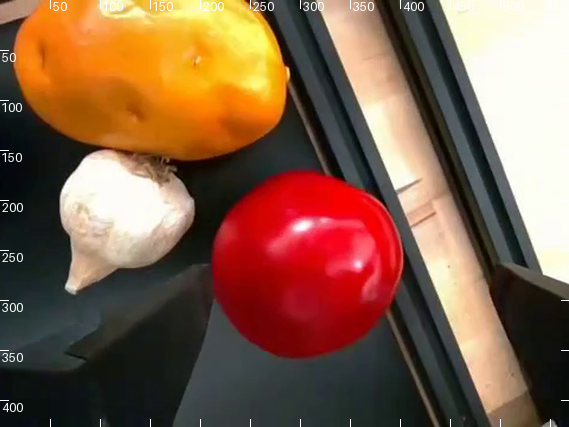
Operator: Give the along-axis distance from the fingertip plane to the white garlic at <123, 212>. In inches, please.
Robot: ~1.3 inches
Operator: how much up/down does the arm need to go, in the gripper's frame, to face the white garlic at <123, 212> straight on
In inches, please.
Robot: up by 0.3 inches
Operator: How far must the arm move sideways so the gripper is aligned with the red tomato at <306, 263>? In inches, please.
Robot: left by 0.6 inches
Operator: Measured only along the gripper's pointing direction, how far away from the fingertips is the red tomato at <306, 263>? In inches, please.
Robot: ~0.6 inches
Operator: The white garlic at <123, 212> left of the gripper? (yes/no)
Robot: yes
